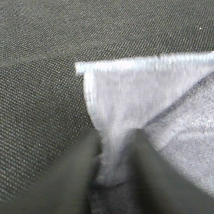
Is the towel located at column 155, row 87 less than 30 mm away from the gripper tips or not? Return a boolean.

False

